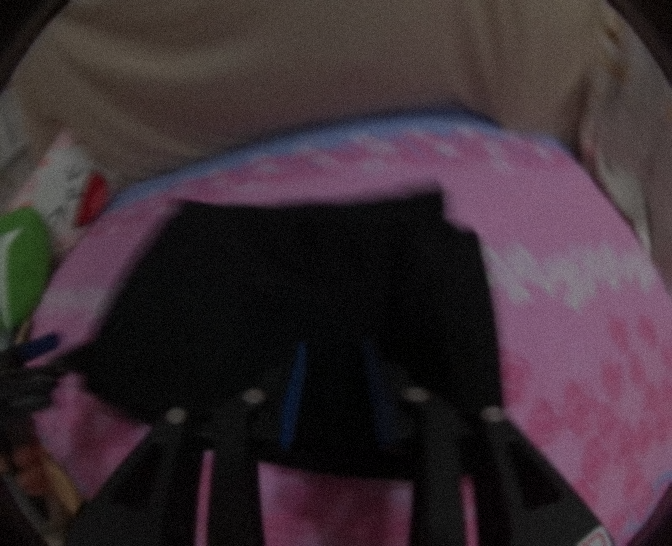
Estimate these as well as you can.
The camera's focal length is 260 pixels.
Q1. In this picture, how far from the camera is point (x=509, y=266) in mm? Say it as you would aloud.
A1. One hundred eighty-six millimetres.

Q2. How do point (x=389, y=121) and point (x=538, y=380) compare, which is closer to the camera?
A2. Point (x=538, y=380).

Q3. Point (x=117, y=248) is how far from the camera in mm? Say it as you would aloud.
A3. Three hundred sixty-three millimetres.

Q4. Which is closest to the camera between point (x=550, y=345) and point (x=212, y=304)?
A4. Point (x=550, y=345).

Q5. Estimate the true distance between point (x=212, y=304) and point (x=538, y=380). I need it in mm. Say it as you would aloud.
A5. Two hundred fifty millimetres.

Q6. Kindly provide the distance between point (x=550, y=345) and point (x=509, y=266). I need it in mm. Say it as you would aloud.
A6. Seventy-eight millimetres.

